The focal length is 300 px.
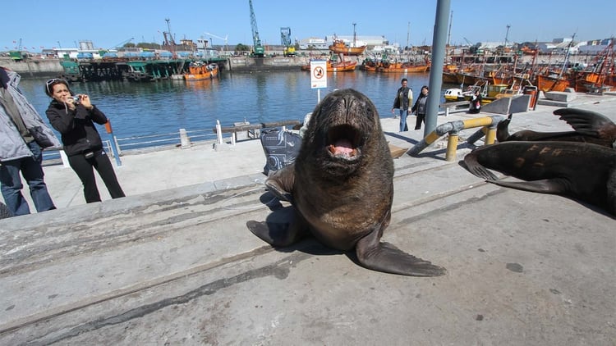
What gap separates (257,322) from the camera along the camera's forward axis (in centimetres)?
202

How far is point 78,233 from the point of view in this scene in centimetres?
311

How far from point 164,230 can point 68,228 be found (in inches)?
40.8

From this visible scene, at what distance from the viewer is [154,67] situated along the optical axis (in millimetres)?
64312

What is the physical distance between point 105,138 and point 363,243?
68.4 feet

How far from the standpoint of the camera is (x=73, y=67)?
211 feet

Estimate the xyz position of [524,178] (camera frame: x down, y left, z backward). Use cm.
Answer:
(8, -316, -441)

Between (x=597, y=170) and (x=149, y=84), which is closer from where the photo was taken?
(x=597, y=170)

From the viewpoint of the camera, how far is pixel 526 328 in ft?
6.34

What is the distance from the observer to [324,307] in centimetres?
213

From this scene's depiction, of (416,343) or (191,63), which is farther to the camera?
(191,63)

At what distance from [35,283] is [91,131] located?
242 cm

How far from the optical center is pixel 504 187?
4152 mm

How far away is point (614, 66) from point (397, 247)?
42.3 meters

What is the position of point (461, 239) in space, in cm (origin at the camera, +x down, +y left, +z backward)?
(64, -148, -293)

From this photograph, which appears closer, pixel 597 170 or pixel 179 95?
pixel 597 170

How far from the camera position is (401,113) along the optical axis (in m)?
11.2

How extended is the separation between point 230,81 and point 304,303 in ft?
204

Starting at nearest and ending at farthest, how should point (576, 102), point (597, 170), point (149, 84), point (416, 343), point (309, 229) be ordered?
point (416, 343) → point (309, 229) → point (597, 170) → point (576, 102) → point (149, 84)

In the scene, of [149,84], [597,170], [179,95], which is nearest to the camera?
[597,170]

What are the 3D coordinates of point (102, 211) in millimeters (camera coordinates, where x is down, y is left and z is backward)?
(449, 2367, -3479)

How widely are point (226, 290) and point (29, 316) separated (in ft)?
4.39

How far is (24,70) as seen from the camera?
214ft
